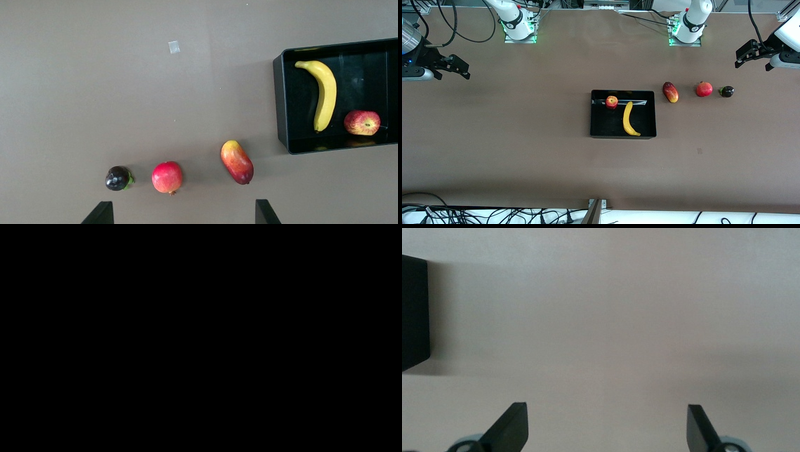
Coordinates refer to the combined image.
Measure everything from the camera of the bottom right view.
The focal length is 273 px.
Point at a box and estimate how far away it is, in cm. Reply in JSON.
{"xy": [414, 315], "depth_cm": 53.9}
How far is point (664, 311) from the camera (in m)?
0.585
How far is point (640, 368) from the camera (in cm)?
59.7
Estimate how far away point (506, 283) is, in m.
0.581
